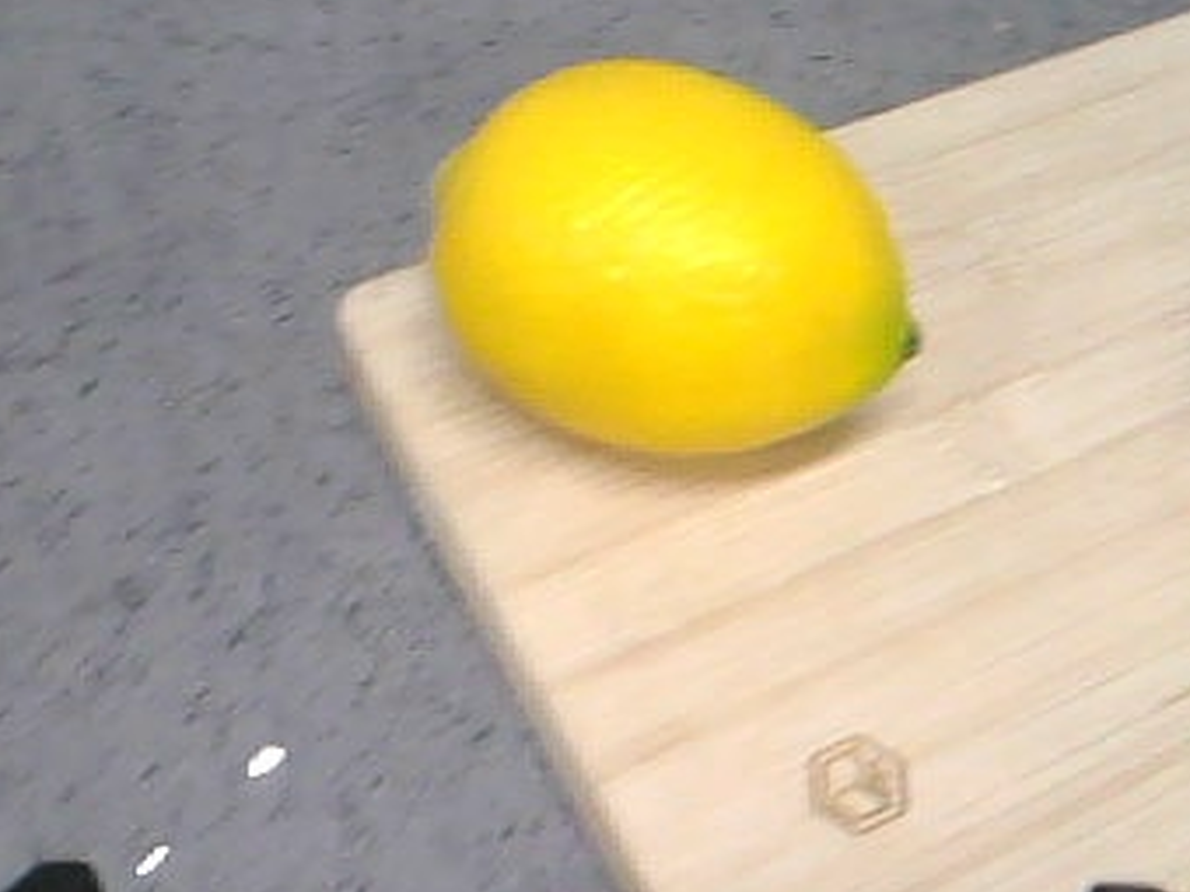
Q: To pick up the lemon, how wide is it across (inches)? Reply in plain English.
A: Around 3.0 inches, I'd say.
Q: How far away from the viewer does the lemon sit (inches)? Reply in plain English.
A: It's roughly 11.0 inches from the lens.
